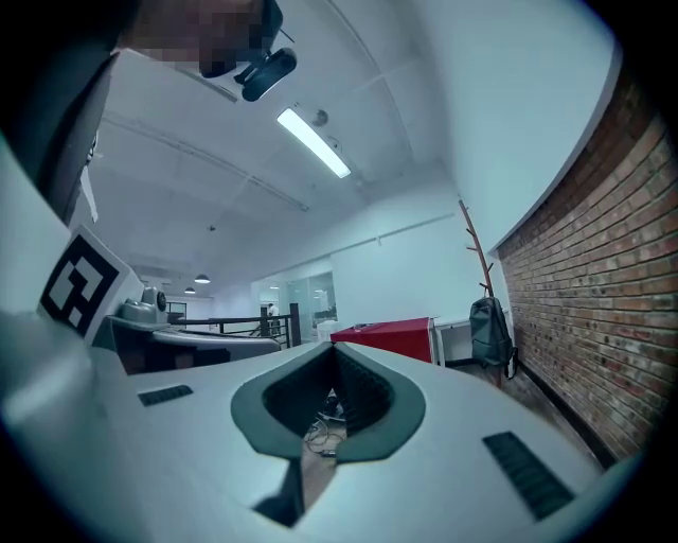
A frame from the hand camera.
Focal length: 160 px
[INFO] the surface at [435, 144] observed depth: 186 cm.
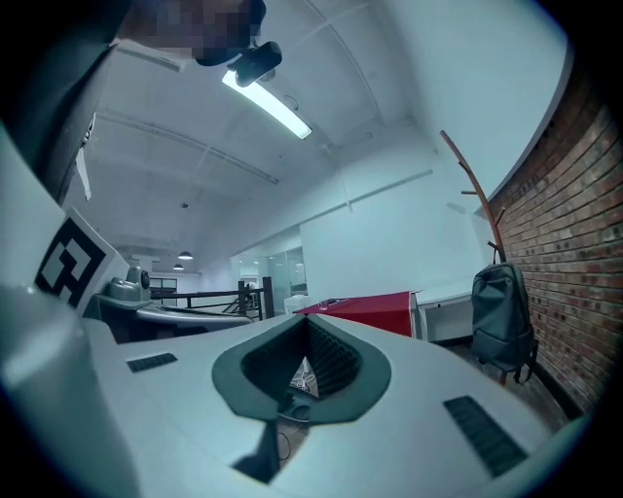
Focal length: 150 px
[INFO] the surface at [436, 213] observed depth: 142 cm.
